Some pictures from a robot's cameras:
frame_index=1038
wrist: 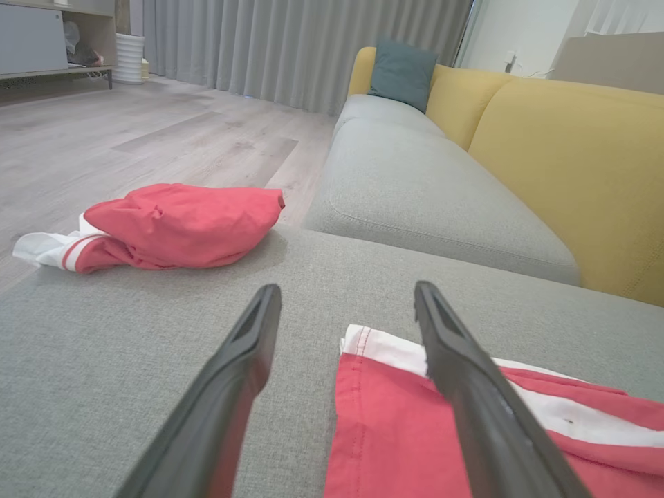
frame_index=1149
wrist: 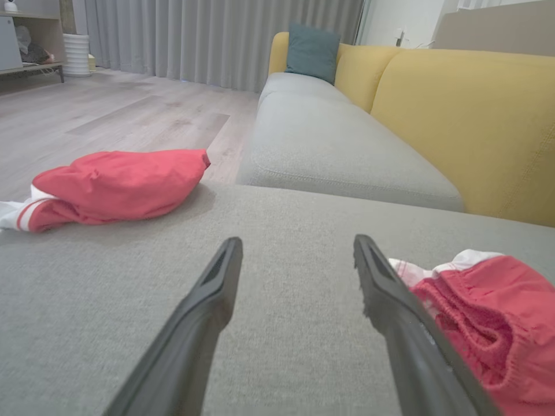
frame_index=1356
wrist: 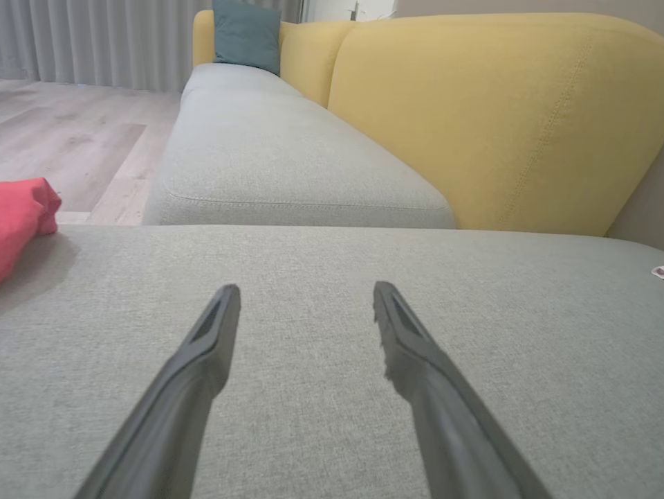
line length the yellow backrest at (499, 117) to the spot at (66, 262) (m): 0.7
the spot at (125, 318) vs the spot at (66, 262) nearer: spot at (125, 318)
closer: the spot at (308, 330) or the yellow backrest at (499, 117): spot at (308, 330)
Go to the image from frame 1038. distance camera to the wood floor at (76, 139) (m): 1.6
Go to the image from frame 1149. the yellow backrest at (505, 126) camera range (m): 0.6
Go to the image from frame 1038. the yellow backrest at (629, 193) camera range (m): 0.6
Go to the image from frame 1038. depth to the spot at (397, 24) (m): 3.2
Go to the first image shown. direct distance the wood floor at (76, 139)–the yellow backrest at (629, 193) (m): 2.1
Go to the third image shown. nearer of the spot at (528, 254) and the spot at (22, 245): spot at (22, 245)
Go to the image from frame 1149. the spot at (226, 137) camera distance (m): 1.9
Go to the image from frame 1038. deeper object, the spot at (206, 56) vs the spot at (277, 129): spot at (206, 56)
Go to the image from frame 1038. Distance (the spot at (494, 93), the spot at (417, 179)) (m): 1.0
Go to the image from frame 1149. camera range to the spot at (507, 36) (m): 1.0
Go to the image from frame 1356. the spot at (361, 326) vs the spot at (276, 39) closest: spot at (361, 326)
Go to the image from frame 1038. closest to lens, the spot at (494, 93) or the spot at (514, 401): spot at (514, 401)
